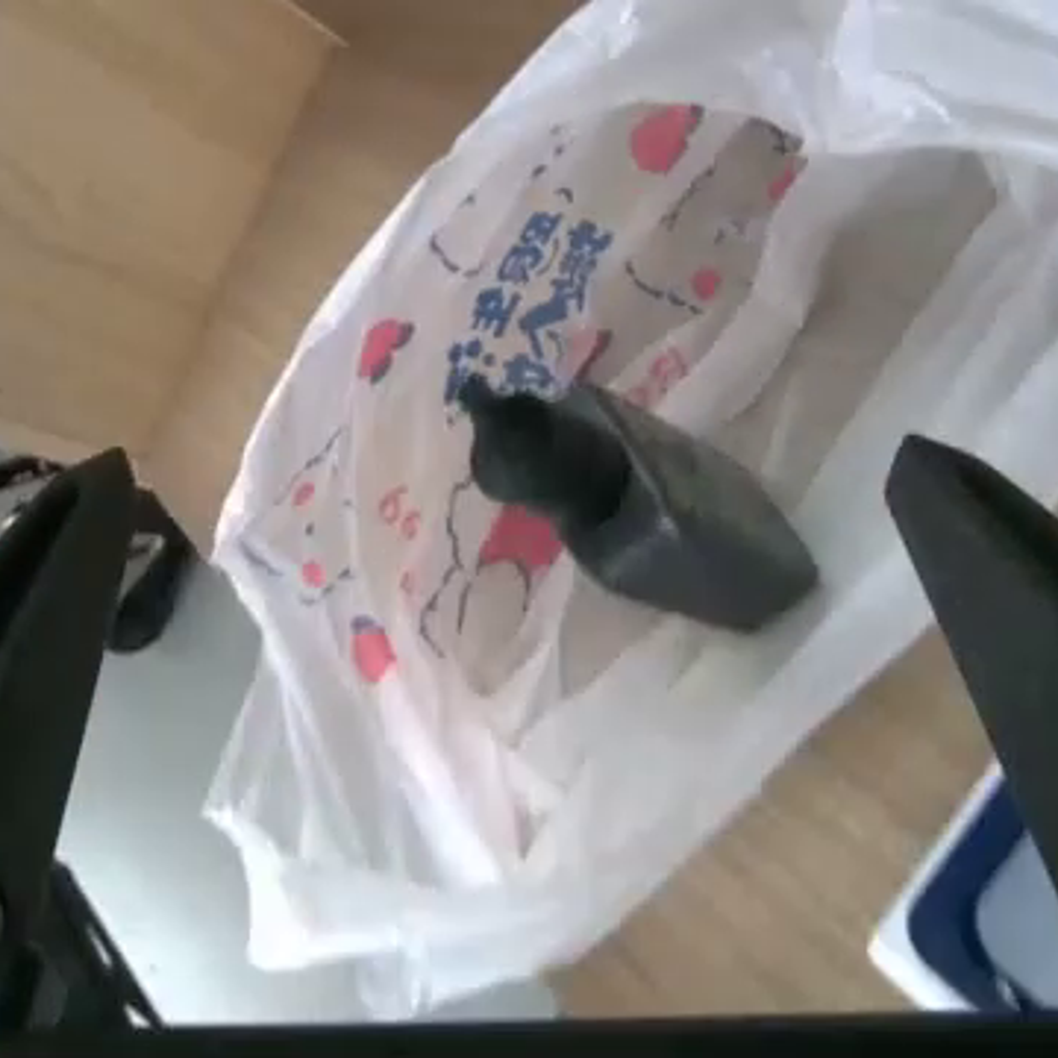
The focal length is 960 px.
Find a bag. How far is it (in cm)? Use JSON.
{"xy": [853, 221], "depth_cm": 33.6}
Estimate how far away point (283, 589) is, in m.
0.360
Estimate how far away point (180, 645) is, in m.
1.766
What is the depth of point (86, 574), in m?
0.103
